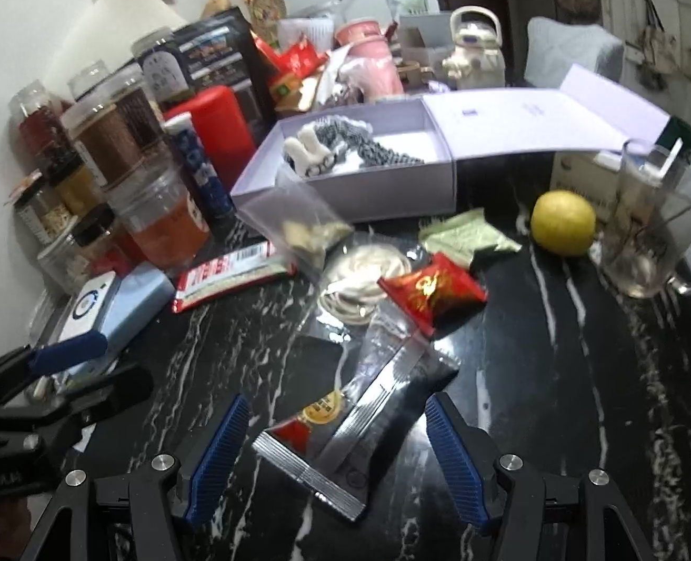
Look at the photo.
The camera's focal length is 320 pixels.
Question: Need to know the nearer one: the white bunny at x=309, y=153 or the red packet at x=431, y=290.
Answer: the red packet

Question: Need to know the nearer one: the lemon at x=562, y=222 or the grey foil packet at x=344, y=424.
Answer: the grey foil packet

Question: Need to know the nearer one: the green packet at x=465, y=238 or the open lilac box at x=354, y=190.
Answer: the green packet

